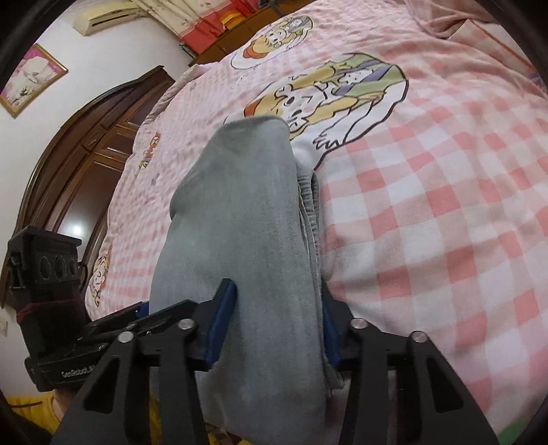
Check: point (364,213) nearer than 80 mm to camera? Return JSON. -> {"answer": false}
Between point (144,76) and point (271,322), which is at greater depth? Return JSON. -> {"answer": "point (144,76)"}
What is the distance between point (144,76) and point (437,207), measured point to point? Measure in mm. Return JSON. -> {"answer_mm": 2020}
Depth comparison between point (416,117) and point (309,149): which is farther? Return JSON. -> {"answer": "point (309,149)"}
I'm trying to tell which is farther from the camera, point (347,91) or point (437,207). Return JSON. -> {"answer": "point (347,91)"}
